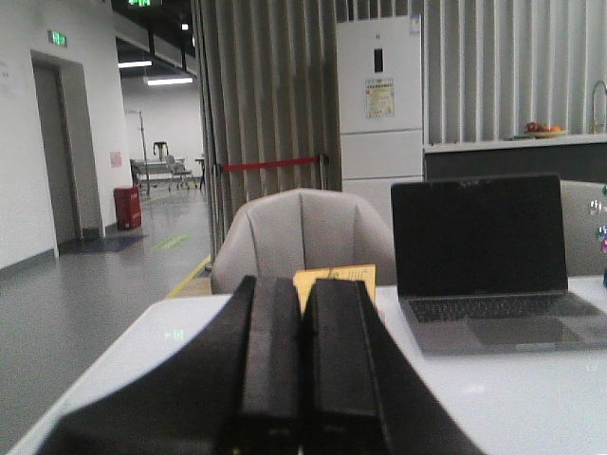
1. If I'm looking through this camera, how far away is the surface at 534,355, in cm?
Around 62.1 centimetres.
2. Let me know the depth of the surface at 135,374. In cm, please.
Looks like 63.7 centimetres.
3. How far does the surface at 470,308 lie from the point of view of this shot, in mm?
It's 775 millimetres away.
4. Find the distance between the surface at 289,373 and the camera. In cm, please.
Estimated at 8.2 centimetres.
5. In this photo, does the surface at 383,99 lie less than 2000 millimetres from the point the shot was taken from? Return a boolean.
false
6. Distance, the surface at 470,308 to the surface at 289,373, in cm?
I get 76.0 centimetres.
